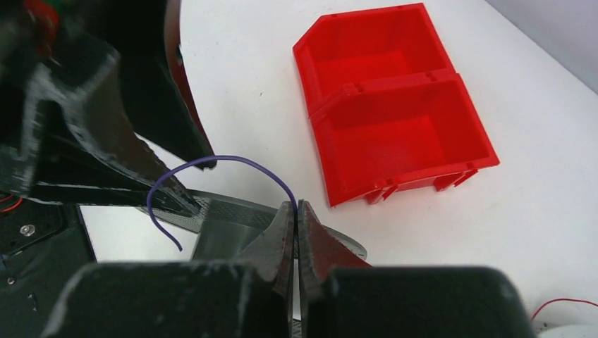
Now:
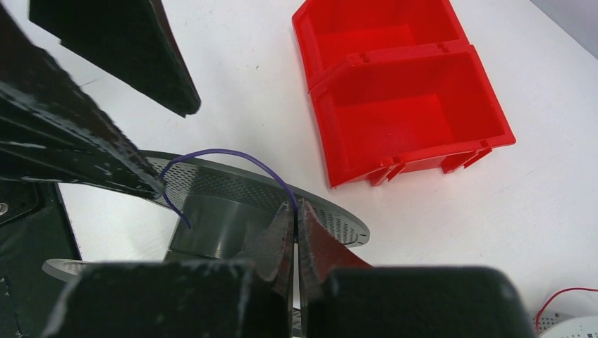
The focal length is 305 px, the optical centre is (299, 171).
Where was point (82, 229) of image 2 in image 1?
[102, 248]
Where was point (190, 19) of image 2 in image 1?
[199, 50]
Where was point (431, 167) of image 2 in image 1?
[425, 186]
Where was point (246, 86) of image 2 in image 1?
[251, 112]
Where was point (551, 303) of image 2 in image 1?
[540, 313]
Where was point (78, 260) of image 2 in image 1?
hidden
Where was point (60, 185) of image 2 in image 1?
[82, 208]
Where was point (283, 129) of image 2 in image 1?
[285, 151]
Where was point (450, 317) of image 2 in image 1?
on the gripper
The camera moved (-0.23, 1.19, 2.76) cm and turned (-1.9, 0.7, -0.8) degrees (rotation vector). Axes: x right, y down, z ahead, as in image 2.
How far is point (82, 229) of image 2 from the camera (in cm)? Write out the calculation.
In image 1: (102, 248)
Lens distortion: small
Without the rotation = (102, 248) rotated by (1.9, -0.7, 0.8) degrees = (97, 235)
Shift in x = 97 - 82 = 15 px
Pixels from centre = 97 - 299 = -202 px
Depth = (focal length · move right - pixels from centre · move ahead) / shift = (305 · (-0.23) - (-202) · 2.76) / 15 = (-70.15 - (-557.52)) / 15 = 487.37 / 15 = 32.5 cm
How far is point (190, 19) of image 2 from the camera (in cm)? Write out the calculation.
In image 1: (199, 50)
Lens distortion: small
Without the rotation = (199, 50) rotated by (1.9, -0.7, 0.8) degrees = (195, 36)
Shift in y = 36 - 19 = 17 px
Pixels from centre = 36 - 171 = -135 px
Depth = (focal length · move down - pixels from centre · move ahead) / shift = (305 · 1.19 - (-135) · 2.76) / 17 = (362.95 - (-372.6)) / 17 = 735.55 / 17 = 43.3 cm
